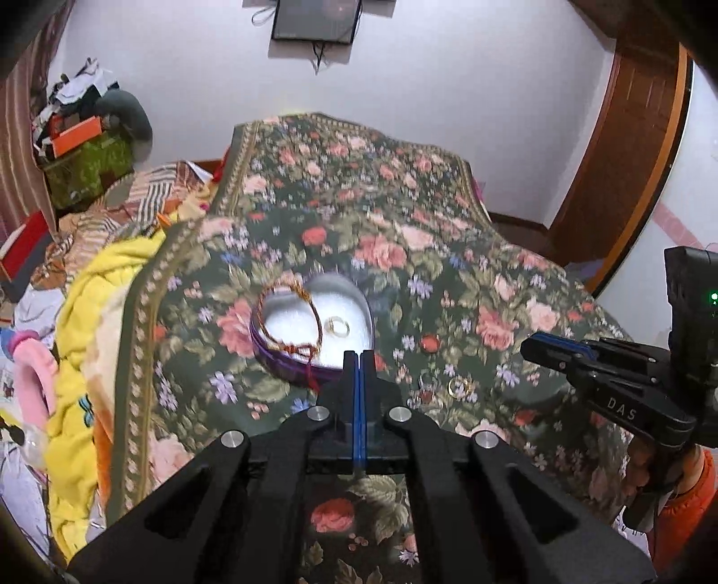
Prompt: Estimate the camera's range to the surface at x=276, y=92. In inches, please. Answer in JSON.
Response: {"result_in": 43.7}

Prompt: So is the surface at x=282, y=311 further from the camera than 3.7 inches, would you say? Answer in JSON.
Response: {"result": true}

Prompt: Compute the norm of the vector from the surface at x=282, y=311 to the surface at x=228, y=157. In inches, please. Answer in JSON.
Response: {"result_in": 20.6}

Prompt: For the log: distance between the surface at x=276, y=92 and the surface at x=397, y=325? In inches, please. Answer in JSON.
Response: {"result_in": 56.2}

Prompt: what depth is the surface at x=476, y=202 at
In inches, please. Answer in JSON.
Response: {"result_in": 31.3}

